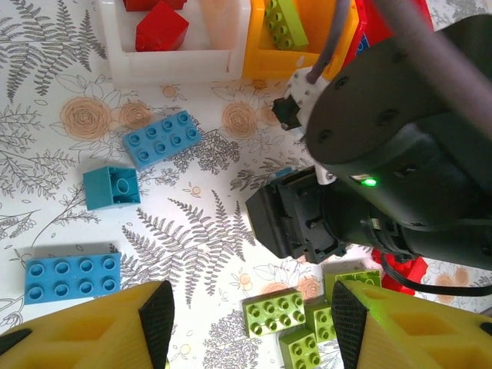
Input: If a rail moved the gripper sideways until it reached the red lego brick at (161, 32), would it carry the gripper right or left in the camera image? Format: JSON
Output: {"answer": "left"}
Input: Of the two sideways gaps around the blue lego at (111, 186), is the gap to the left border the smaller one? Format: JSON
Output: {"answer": "yes"}
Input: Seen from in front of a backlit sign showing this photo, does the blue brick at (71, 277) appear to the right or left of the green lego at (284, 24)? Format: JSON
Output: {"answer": "left"}
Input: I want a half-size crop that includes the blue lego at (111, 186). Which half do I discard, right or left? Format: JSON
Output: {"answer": "right"}
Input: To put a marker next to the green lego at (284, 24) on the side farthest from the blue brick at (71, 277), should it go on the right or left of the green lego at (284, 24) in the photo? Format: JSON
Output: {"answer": "right"}
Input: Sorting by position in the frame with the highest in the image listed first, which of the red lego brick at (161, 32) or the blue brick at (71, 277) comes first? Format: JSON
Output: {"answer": "the red lego brick"}
